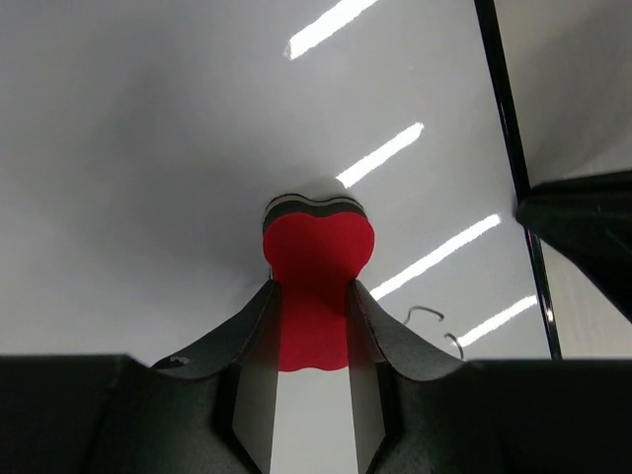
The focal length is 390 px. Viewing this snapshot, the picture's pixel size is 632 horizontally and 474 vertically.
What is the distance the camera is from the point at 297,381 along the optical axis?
185 millimetres

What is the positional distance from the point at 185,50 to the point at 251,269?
78 millimetres

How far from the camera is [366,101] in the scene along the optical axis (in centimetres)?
12.6

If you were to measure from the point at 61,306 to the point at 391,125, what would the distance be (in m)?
0.141

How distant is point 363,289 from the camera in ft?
0.428

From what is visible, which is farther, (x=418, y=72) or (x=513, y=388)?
(x=418, y=72)

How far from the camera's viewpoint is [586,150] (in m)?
0.147

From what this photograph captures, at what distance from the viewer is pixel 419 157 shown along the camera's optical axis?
0.138 meters

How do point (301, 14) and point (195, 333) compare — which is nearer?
point (301, 14)

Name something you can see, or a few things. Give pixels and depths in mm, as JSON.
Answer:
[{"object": "red eraser", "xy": [318, 252], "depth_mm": 128}]

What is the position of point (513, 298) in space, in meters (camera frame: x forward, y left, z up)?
(0.180, -0.091, -0.026)

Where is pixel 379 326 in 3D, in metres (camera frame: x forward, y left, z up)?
(0.097, -0.015, -0.021)

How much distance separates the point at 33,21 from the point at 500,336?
8.56 inches

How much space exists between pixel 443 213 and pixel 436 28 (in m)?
0.065

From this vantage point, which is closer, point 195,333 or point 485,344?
point 195,333

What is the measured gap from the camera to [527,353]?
203mm

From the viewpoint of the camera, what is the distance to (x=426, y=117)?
13.1 centimetres

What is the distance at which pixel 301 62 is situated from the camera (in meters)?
0.118
